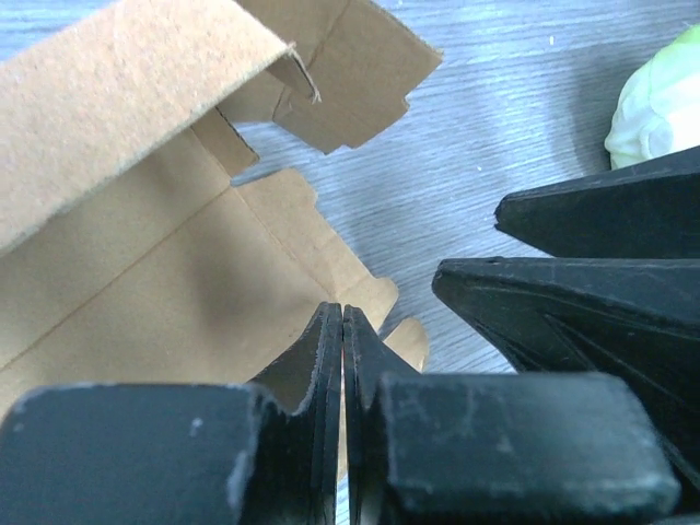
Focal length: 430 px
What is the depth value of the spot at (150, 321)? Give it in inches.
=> 5.5
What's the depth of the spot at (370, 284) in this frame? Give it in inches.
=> 6.8
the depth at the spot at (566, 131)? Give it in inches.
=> 8.9
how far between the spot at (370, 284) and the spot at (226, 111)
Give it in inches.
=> 3.3
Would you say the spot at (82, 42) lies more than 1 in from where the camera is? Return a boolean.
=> True
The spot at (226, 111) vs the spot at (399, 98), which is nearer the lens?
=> spot at (399, 98)
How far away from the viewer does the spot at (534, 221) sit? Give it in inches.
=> 5.6
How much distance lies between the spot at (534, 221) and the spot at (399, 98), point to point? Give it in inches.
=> 2.5
